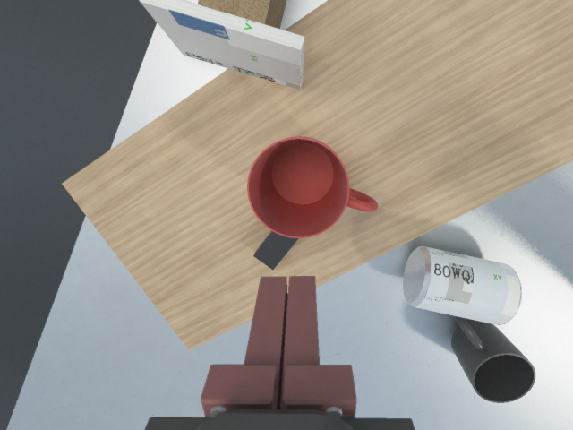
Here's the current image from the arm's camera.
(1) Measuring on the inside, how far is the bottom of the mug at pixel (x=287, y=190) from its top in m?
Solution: 0.099m
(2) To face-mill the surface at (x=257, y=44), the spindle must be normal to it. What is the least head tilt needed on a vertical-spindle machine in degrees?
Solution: 77°
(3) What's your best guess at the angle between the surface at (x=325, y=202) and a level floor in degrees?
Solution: 80°
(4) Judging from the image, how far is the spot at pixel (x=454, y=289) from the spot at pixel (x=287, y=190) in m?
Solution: 0.224m
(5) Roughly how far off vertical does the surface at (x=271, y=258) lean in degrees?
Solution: 90°
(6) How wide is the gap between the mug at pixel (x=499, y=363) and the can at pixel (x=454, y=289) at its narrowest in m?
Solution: 0.005m
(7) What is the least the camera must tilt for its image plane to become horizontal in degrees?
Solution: 17°
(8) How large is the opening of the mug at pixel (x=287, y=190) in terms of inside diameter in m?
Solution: 0.095m
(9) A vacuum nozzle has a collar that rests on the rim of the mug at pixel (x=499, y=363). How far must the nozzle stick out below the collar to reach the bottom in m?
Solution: 0.065m
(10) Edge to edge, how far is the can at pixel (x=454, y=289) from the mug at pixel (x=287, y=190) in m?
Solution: 0.084m
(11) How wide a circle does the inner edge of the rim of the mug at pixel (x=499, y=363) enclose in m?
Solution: 0.068m
